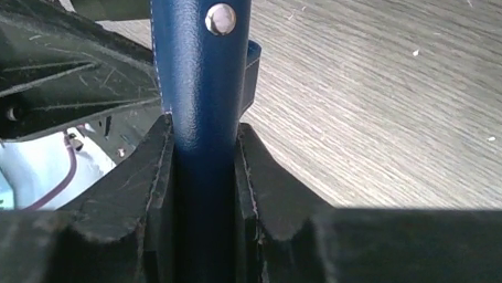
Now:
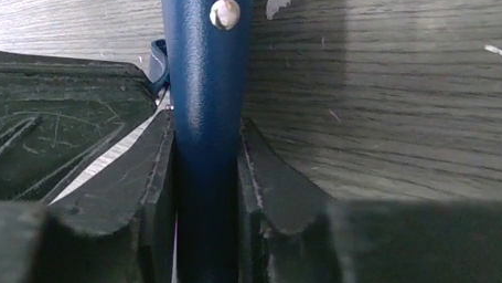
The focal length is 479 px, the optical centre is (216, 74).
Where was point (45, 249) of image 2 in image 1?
on the gripper
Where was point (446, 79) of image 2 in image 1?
out of view
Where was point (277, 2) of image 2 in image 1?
out of view
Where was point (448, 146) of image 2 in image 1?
out of view
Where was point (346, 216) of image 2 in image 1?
on the gripper
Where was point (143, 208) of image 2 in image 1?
on the gripper
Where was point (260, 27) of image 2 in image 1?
out of view
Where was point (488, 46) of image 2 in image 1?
out of view
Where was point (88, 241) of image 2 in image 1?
on the gripper
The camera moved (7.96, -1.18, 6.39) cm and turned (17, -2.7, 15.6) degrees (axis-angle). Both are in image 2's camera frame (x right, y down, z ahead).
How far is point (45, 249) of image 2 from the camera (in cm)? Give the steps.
Match in image 1: it moves with the camera, so can't triangulate
Depth by eye ≈ 4.1 cm
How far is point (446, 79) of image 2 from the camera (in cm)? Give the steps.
Match in image 1: out of view, so can't triangulate
Depth by eye ≈ 11.2 cm
